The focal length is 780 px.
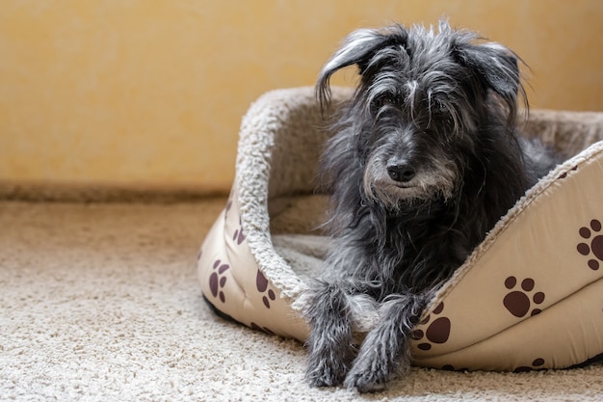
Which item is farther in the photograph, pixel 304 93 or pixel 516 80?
pixel 304 93

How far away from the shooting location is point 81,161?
401 cm

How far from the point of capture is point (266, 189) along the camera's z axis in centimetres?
287

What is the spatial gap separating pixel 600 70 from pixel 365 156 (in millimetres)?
2050

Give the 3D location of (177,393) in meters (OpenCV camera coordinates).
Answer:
(-0.34, 0.53, 2.13)

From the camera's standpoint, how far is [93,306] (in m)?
2.78

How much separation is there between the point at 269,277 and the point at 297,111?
1072 millimetres

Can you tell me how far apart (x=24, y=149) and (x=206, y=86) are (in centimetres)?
99

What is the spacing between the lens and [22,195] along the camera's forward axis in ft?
13.2

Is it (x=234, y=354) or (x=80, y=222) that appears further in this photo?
(x=80, y=222)

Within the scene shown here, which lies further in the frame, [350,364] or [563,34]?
[563,34]

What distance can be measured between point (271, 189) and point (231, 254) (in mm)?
639

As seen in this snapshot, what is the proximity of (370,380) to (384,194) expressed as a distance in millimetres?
567

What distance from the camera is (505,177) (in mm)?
2418

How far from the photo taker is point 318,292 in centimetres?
235

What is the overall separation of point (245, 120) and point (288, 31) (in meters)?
0.88

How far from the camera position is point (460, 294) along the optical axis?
2.20 metres

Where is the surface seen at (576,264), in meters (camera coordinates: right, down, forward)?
(0.78, 0.18, 2.21)

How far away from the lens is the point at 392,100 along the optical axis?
2344 mm

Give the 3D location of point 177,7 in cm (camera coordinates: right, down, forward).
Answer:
(-60, -94, 379)

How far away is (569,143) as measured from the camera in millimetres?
3377
